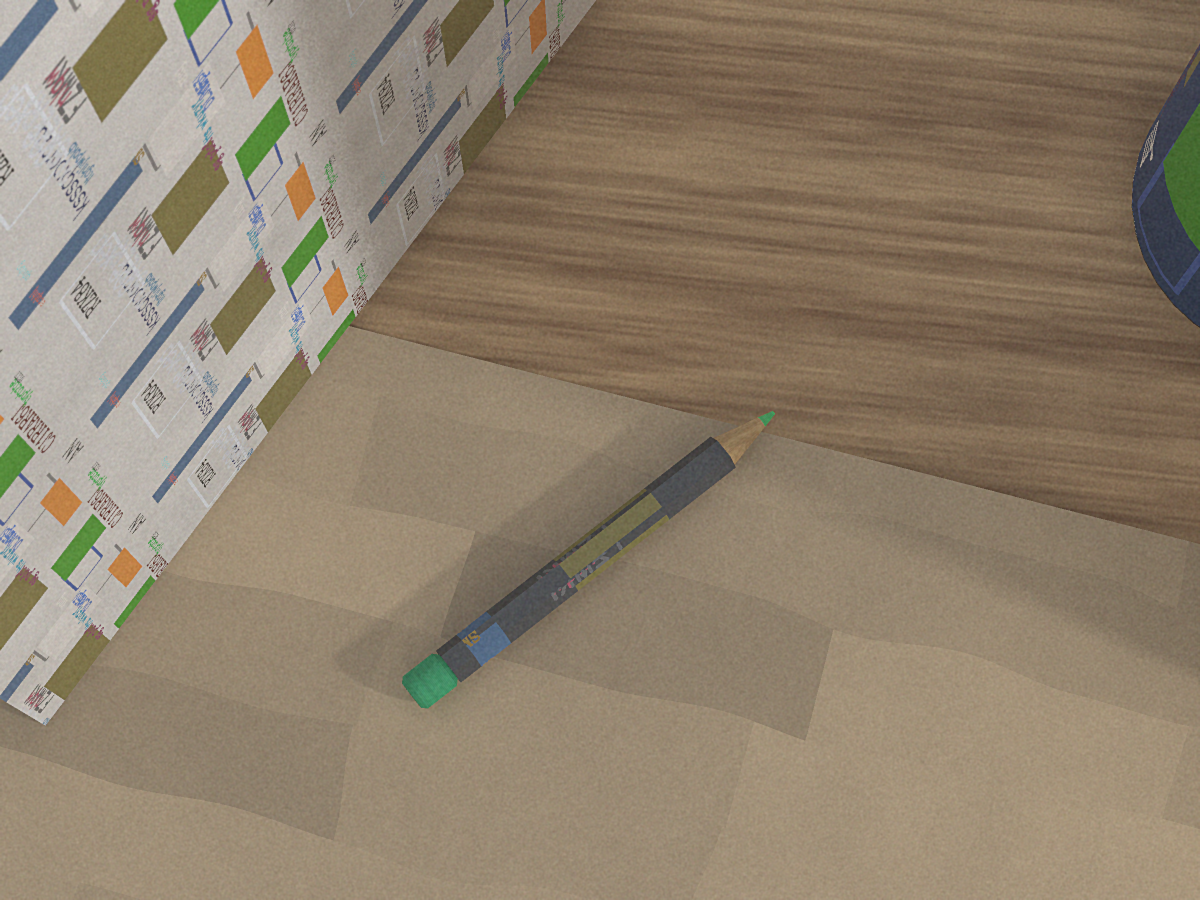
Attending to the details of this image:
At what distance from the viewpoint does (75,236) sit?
42.5 centimetres

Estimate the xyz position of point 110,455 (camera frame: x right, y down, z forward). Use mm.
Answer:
(-85, 1, 513)

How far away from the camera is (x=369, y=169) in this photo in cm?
54.7

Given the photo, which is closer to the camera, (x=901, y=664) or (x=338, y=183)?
(x=338, y=183)

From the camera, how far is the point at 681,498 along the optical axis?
1.956 feet

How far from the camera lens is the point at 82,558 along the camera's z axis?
1.767 ft

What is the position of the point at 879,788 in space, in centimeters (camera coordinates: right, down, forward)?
(5.6, 6.8, 59.1)

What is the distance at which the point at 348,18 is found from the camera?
0.476 meters

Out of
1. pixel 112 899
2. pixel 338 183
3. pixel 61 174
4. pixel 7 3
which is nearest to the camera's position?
pixel 7 3

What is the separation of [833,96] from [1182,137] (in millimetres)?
89

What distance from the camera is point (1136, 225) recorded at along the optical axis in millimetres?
611

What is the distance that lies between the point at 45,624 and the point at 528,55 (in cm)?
15.4

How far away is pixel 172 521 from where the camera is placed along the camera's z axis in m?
0.581

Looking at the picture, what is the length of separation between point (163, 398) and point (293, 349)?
64 millimetres

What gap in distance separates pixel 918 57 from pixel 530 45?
8.6cm

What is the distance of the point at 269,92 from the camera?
18.26 inches

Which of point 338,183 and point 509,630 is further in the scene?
point 509,630

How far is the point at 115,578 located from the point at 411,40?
125 mm

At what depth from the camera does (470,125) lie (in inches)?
23.42

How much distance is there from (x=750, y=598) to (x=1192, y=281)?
0.109m

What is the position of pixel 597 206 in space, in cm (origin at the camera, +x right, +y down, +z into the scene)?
(-0.1, -5.1, 61.9)

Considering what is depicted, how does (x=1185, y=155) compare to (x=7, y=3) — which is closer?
(x=7, y=3)

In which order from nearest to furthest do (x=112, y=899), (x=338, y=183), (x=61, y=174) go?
(x=61, y=174), (x=338, y=183), (x=112, y=899)
